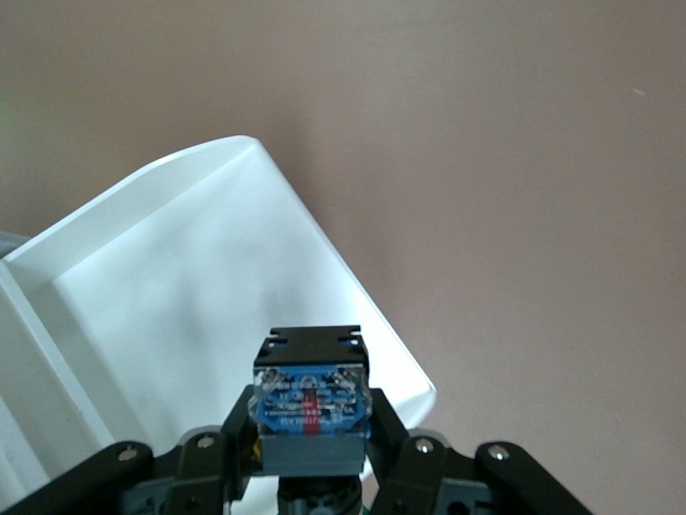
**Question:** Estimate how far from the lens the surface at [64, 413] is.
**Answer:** ~250 millimetres.

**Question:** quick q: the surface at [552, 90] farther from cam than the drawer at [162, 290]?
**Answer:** Yes.

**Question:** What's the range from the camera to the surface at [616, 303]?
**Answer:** ~394 millimetres.

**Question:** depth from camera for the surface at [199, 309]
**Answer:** ~333 millimetres.

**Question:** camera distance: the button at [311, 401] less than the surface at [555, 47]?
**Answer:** Yes.

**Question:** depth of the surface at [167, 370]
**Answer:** ~324 millimetres.

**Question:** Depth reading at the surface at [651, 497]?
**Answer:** ~370 millimetres.

